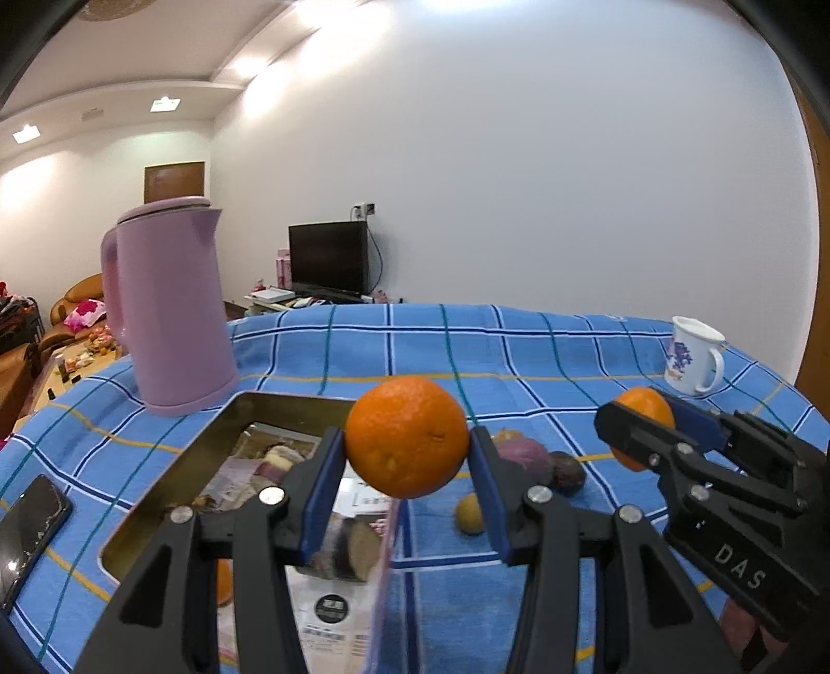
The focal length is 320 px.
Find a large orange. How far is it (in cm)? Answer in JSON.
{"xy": [407, 436], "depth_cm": 10.2}
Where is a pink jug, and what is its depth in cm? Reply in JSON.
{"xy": [160, 267], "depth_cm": 23.7}
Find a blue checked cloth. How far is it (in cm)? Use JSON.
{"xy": [537, 375], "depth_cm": 38.8}
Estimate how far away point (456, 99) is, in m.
1.26
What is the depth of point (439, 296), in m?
1.71
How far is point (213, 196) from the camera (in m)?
3.17
